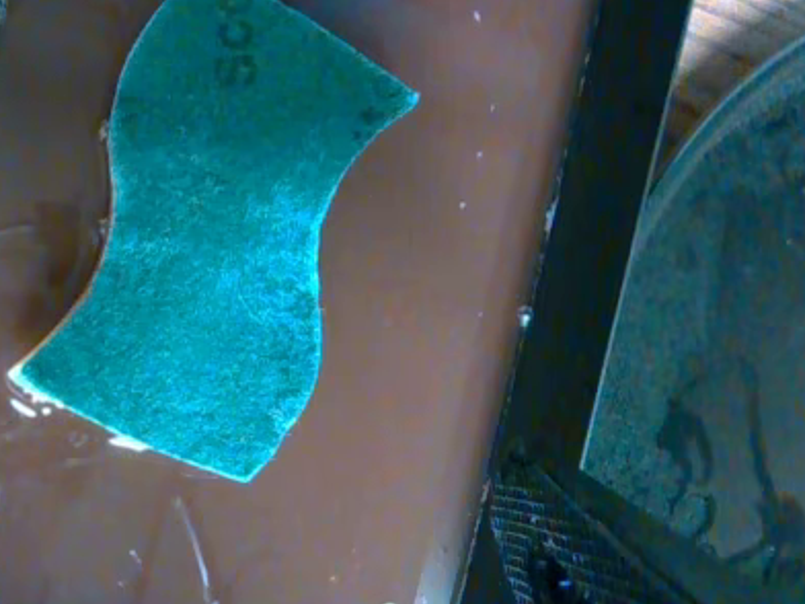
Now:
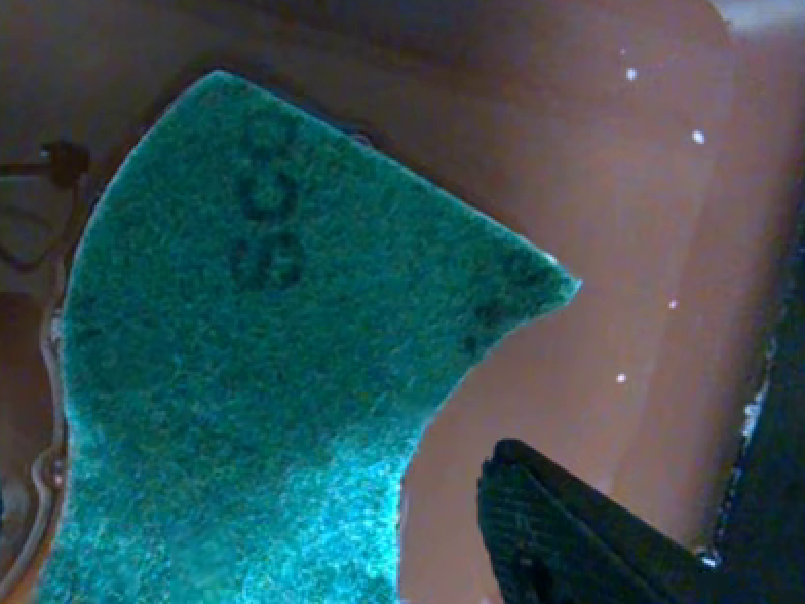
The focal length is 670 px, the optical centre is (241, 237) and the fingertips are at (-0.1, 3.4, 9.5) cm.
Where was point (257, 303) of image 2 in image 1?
[229, 94]
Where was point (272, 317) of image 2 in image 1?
[238, 102]
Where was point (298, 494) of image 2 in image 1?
[254, 220]
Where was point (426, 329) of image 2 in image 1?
[329, 121]
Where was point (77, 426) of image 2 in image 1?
[119, 181]
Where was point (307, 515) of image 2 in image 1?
[260, 237]
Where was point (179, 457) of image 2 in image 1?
[183, 187]
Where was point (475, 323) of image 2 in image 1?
[359, 122]
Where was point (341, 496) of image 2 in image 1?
[281, 231]
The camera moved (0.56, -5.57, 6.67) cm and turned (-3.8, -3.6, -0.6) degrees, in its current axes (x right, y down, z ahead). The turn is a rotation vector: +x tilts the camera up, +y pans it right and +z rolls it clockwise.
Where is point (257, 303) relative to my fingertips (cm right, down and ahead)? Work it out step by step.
Same point in image 1: (229, 94)
Lens distortion: small
With the camera's turn undone = (229, 94) rotated by (3.8, 3.6, 0.6) degrees = (273, 47)
Disparity in y = 47 − 303 = -256 px
Pixels from centre = 47 − 237 = -190 px
Depth = (focal length × move down − pixels from centre × move ahead) / disparity = (670 × (-5.57) − (-190) × 6.67) / (-256) = (-3731.9 − (-1267.3)) / (-256) = -2464.6 / (-256) = 9.6 cm
Right of the camera = (x − centre x) × depth / focal length = (257 − 241) × 9.6 / 670 = 0.2 cm
Down from the camera = (y − centre y) × depth / focal length = (303 − 237) × 9.6 / 670 = 0.9 cm
Offset = (right, down, depth) − fingertips = (0.2, 0.9, 9.6) − (-0.1, 3.4, 9.5) = (0.3, -2.5, 0.1) cm
Between the fingers? no
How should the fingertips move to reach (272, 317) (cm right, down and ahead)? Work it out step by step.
Same point in image 1: (238, 102)
Lens distortion: small
With the camera's turn undone = (238, 102) rotated by (3.8, 3.6, 0.6) degrees = (282, 55)
Disparity in y = 55 − 317 = -262 px
Pixels from centre = 55 − 237 = -182 px
Depth = (focal length × move down − pixels from centre × move ahead) / disparity = (670 × (-5.57) − (-182) × 6.67) / (-262) = (-3731.9 − (-1213.94)) / (-262) = -2517.96 / (-262) = 9.6 cm
Right of the camera = (x − centre x) × depth / focal length = (272 − 241) × 9.6 / 670 = 0.4 cm
Down from the camera = (y − centre y) × depth / focal length = (317 − 237) × 9.6 / 670 = 1.1 cm
Offset = (right, down, depth) − fingertips = (0.4, 1.1, 9.6) − (-0.1, 3.4, 9.5) = (0.5, -2.3, 0.1) cm
Between the fingers? no
